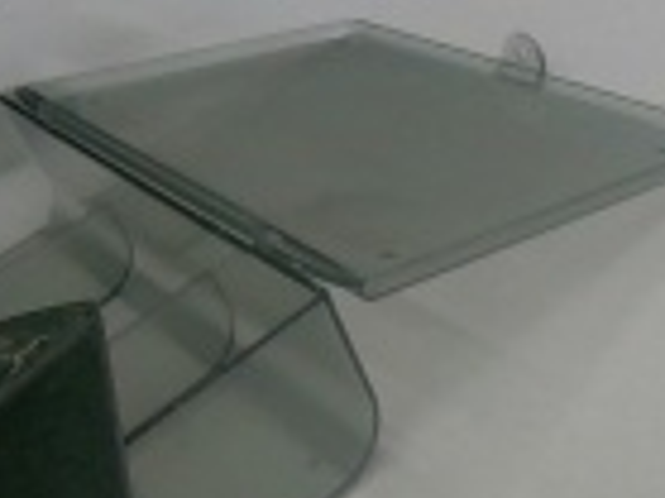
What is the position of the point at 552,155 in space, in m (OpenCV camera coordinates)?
(0.063, -0.027, 0.293)

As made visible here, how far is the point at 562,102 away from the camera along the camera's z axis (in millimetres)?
314

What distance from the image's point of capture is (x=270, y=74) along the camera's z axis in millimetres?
397

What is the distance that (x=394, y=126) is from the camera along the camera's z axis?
0.34 metres

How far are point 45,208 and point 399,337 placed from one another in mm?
148

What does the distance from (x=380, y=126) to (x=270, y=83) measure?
6.7 centimetres

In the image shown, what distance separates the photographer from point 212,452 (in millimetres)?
242

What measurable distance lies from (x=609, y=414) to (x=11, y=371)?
0.499ft

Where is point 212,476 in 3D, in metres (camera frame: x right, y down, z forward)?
(-0.025, 0.050, 0.236)

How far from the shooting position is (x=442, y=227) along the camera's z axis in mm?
283

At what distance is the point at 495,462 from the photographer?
0.691 feet

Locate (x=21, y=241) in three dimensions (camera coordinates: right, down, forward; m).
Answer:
(-0.094, -0.001, 0.355)

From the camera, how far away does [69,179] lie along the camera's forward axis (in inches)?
13.40

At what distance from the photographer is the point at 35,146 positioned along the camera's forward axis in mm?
334

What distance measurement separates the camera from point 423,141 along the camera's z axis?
1.063 feet
